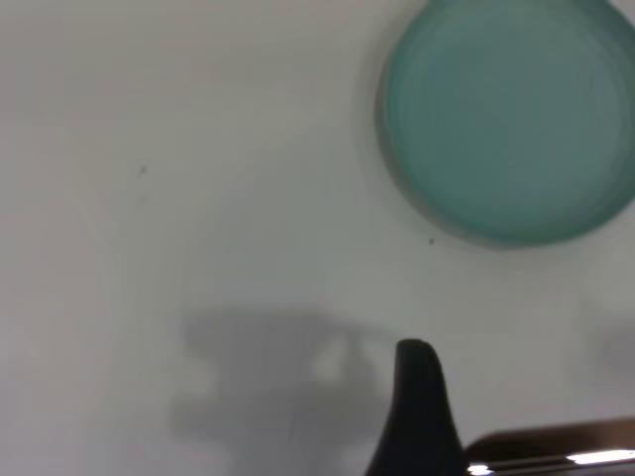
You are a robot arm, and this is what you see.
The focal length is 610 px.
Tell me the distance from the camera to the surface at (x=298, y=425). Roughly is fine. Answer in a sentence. From the lens, the surface at (x=298, y=425) is about 16 inches away.
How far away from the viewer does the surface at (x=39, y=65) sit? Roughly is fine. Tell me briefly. The surface at (x=39, y=65) is at a depth of 17 inches.
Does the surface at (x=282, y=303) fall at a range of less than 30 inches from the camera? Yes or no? yes
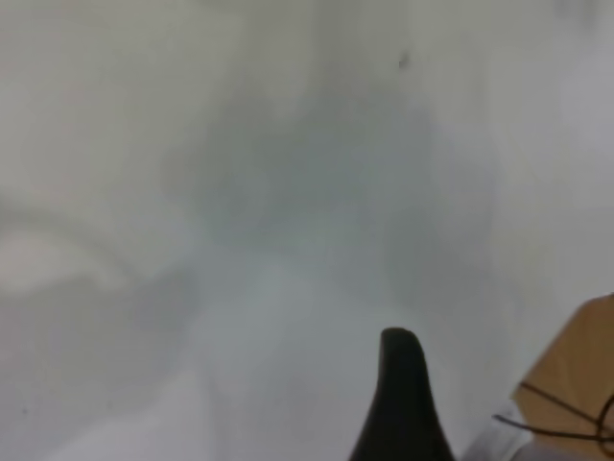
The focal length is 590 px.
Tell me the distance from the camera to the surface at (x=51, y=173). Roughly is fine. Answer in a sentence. From the lens, the surface at (x=51, y=173) is about 10 inches away.
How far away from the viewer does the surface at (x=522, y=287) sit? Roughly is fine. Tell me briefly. The surface at (x=522, y=287) is at a depth of 17 inches.
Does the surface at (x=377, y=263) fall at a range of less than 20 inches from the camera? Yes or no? yes
